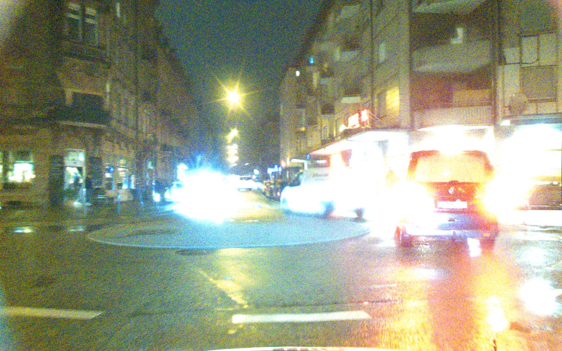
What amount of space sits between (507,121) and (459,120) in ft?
7.04

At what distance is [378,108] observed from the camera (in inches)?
1042

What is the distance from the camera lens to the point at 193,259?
8.53 meters

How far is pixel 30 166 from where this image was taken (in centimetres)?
2584

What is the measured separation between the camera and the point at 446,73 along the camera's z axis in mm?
22874

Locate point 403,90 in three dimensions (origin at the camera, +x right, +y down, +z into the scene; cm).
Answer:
(567, -377, 2280)

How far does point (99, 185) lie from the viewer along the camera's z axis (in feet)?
92.5

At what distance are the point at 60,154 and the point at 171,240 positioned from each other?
61.2 ft

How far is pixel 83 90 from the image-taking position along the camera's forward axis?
2669 cm

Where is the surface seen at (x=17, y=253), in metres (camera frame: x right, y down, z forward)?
(-5.64, 1.62, 9.93)

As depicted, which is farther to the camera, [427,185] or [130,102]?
[130,102]

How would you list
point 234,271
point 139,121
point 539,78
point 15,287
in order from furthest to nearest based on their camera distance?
point 139,121
point 539,78
point 234,271
point 15,287

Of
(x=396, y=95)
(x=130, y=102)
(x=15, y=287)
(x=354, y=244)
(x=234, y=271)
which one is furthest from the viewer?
(x=130, y=102)

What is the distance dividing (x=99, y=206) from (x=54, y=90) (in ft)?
21.7

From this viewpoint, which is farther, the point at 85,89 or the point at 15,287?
the point at 85,89

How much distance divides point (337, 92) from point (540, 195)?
781 inches

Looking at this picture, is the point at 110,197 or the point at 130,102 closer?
the point at 110,197

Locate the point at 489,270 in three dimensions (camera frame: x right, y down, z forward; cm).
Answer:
(327, 149, 758)

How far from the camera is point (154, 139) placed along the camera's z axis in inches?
1676

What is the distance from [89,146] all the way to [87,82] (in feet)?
11.6

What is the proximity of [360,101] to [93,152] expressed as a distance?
17.2 m

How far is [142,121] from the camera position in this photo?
4079 centimetres

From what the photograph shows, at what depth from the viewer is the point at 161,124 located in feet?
168
